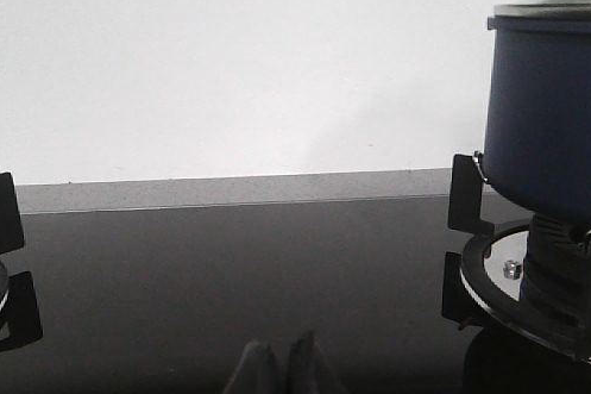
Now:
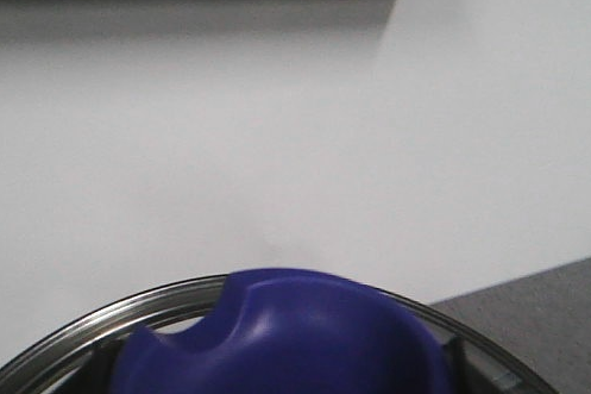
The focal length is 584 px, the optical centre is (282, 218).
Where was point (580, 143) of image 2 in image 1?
out of view
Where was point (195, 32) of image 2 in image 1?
out of view
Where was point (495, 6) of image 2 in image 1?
out of view
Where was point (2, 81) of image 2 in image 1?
out of view
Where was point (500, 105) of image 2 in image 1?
out of view
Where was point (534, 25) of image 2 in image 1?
out of view
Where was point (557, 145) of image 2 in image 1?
out of view
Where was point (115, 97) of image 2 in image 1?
out of view
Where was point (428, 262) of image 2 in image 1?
out of view
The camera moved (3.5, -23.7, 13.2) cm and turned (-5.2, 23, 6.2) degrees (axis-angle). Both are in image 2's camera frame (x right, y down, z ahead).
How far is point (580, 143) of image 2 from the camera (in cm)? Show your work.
In image 1: out of view, so can't triangulate
Estimated depth: about 57.4 cm
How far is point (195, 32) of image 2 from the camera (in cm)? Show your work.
In image 1: out of view, so can't triangulate
Estimated depth: about 36.2 cm
